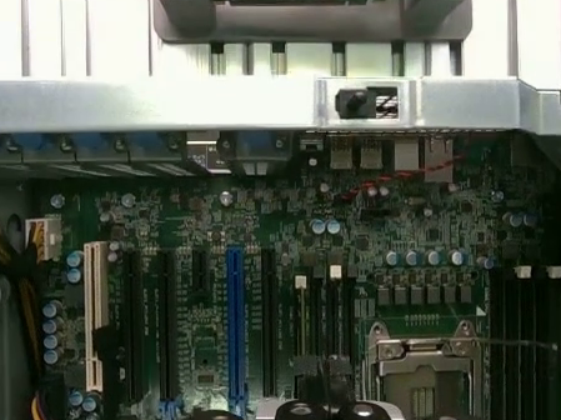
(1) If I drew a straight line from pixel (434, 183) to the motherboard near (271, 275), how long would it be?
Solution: Approximately 11.6 cm.
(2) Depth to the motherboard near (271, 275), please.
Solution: Approximately 29.4 cm.
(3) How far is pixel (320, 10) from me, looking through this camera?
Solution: Approximately 31.5 cm.
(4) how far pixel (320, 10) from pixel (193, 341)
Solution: Approximately 22.4 cm.
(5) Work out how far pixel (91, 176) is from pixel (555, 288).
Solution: Approximately 29.1 cm.
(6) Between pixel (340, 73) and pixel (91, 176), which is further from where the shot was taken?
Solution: Pixel (340, 73).
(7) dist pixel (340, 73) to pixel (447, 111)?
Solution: Approximately 17.9 cm.
